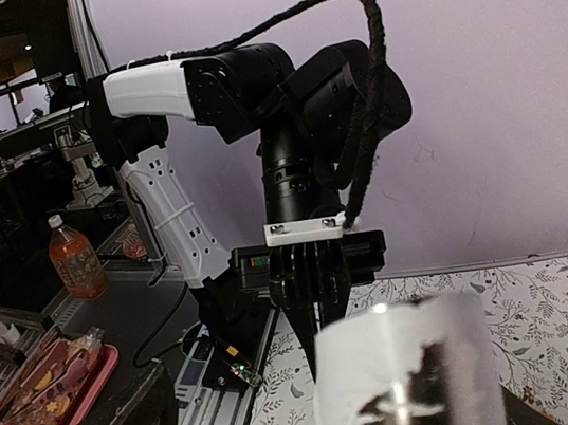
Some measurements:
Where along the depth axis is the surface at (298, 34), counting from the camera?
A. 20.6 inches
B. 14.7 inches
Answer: A
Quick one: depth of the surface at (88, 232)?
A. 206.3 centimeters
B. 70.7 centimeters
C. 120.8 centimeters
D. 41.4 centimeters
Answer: C
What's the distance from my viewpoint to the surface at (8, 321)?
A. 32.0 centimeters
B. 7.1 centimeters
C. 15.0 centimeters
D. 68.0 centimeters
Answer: D
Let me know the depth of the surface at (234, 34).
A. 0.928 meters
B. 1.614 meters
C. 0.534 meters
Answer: C
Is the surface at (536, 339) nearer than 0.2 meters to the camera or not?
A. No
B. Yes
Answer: A
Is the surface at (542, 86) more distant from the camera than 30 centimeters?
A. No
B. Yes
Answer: B
